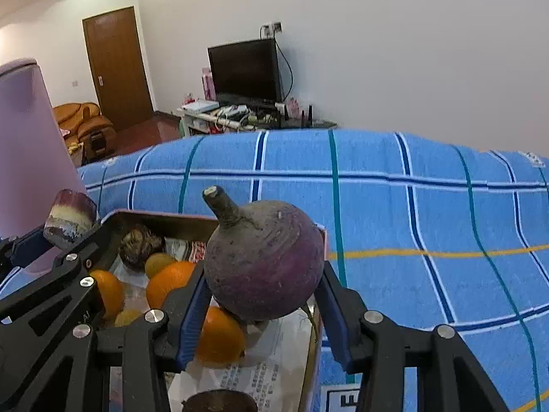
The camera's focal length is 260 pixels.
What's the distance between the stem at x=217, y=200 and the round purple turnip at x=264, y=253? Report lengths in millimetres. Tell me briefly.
24 mm or so.
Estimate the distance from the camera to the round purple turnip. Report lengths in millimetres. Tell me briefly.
Maybe 85 mm.
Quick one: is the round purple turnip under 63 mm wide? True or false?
true
